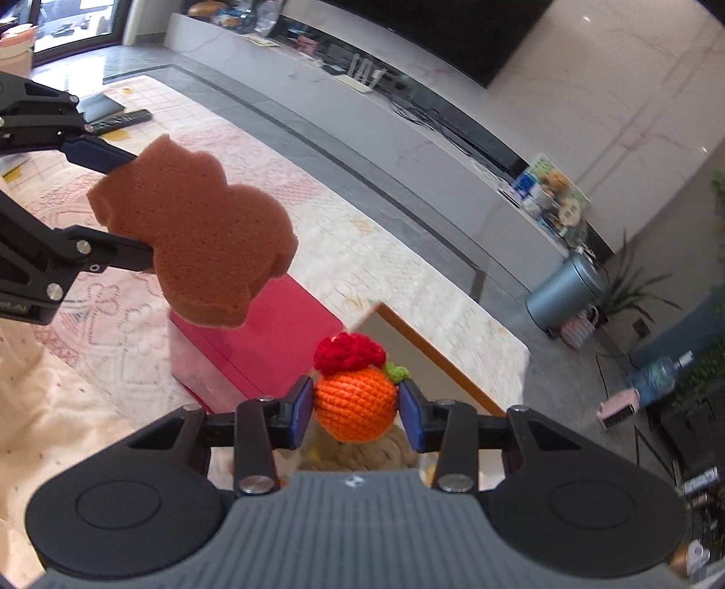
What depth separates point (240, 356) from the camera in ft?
0.84

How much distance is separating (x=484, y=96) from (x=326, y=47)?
3.228ft

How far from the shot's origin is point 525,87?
1305mm

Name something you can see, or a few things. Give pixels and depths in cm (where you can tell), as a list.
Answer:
- crocheted orange ball [356, 403]: 12.0 cm
- pink box [272, 335]: 28.1 cm
- lace-covered table [136, 317]

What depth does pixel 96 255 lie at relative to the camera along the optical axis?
11.4cm

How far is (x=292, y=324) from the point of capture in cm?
29.6

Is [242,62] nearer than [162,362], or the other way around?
[162,362]

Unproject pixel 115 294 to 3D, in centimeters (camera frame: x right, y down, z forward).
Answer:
(-28.6, -1.2, 32.8)

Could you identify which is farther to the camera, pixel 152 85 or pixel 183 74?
pixel 183 74

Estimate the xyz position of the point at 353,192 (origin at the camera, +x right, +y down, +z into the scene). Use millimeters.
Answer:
(-16, -506, 1473)

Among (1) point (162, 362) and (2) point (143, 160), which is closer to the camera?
(2) point (143, 160)

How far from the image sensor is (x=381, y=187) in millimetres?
1605

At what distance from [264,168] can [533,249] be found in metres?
1.47

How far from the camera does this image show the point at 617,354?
1.85 m

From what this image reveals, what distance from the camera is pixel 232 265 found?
0.16m

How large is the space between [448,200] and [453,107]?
54.3cm

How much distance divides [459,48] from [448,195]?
79.9 centimetres

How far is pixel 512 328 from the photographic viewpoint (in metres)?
1.45
